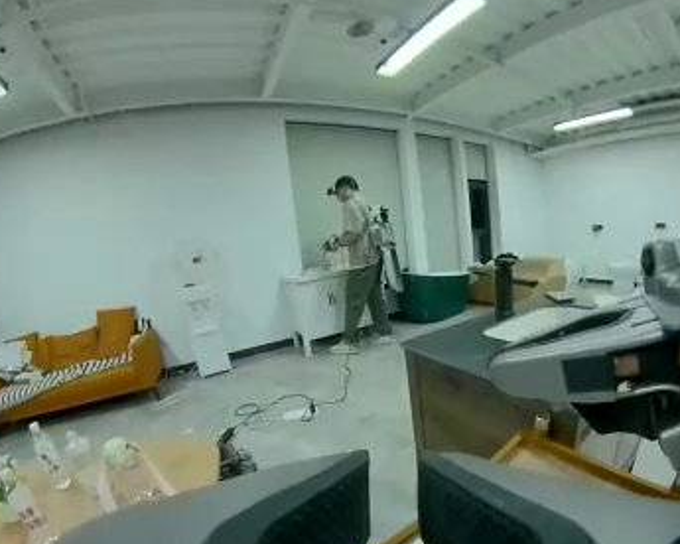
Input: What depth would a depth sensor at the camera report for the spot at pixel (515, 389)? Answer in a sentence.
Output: The spot at pixel (515, 389) appears at a camera distance of 6.0 inches.
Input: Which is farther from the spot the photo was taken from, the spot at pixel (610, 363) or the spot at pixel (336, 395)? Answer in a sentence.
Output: Of the spot at pixel (610, 363) and the spot at pixel (336, 395), the one with the larger depth is the spot at pixel (336, 395).
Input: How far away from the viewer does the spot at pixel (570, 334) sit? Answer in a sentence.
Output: The z-distance from the camera to the spot at pixel (570, 334) is 5.8 inches.
